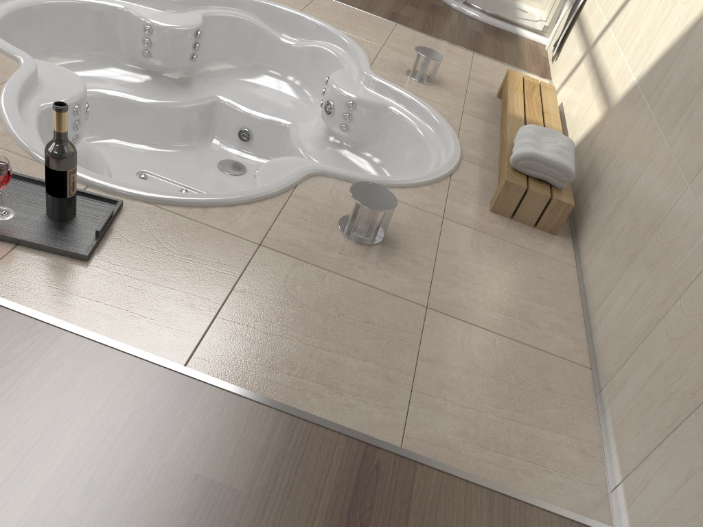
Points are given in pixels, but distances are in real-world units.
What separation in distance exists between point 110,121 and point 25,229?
1661 mm

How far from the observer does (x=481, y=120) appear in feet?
9.49

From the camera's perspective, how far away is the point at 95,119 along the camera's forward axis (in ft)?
9.63

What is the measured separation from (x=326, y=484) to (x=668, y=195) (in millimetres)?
1209

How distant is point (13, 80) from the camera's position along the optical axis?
1.95 meters

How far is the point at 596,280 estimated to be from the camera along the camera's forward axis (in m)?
1.94

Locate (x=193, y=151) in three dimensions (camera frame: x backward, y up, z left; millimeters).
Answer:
(-3163, 580, 819)

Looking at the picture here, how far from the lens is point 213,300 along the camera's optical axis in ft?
4.89

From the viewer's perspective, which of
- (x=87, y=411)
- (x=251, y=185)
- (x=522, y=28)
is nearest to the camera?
(x=87, y=411)

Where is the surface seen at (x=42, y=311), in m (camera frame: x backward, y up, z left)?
(-1.32, -0.10, 0.67)

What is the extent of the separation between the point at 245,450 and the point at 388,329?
1.75ft

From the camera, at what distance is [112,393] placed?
1.21 metres

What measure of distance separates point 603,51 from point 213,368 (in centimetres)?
243

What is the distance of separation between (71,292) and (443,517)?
37.2 inches

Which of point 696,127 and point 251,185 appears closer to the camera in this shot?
point 696,127

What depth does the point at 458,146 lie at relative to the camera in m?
2.54

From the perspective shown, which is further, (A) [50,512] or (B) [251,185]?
(B) [251,185]

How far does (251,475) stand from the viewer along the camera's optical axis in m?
1.16

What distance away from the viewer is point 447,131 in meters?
2.64

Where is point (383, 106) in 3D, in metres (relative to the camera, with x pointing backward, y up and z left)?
(-2.84, 0.74, -0.15)

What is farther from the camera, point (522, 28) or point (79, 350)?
point (522, 28)

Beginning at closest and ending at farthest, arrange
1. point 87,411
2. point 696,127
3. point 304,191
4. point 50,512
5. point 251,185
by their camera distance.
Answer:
point 50,512
point 87,411
point 696,127
point 304,191
point 251,185

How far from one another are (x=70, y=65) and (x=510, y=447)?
264cm
